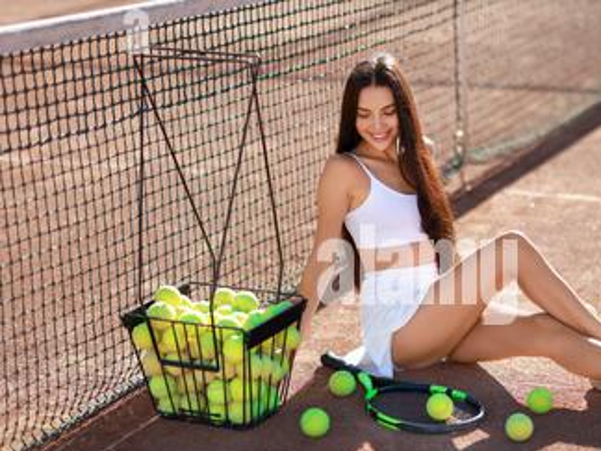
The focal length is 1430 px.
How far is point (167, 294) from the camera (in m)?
5.527
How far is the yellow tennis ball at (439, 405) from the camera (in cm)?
550.0
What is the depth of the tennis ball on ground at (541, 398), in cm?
565.2
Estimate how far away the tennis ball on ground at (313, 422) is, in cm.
543.0
